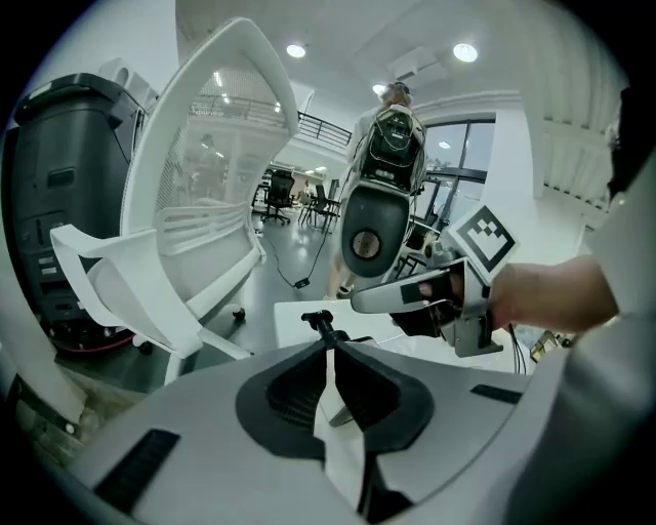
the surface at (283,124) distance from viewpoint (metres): 0.32
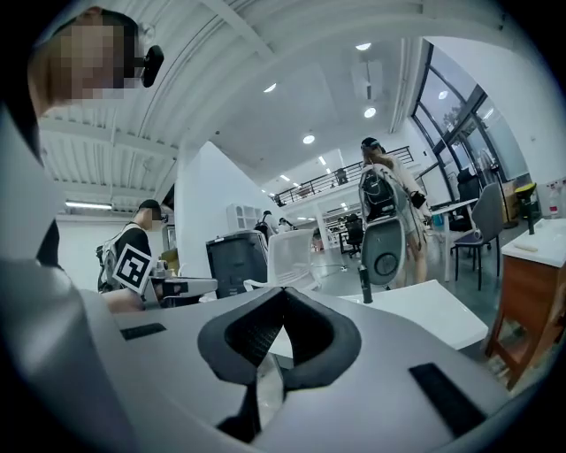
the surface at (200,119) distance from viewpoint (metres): 1.31
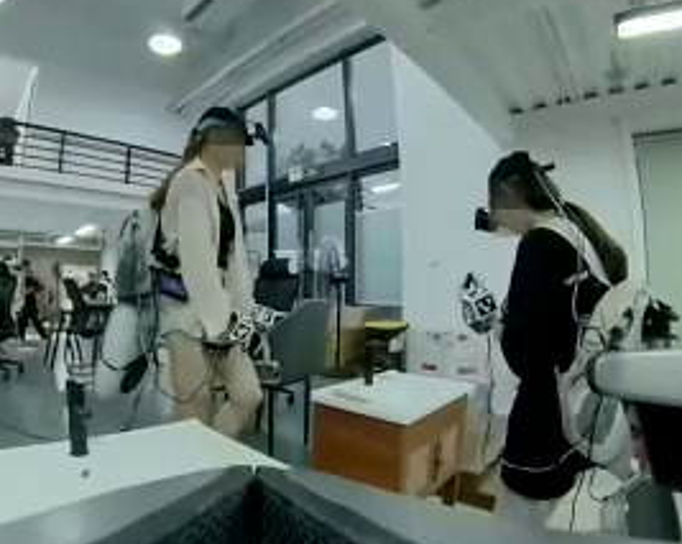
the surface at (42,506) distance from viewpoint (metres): 0.47
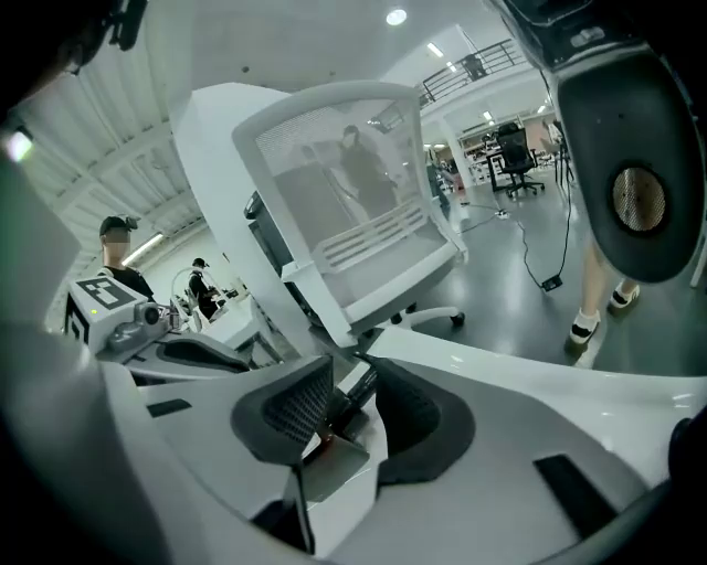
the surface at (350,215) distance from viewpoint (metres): 0.39
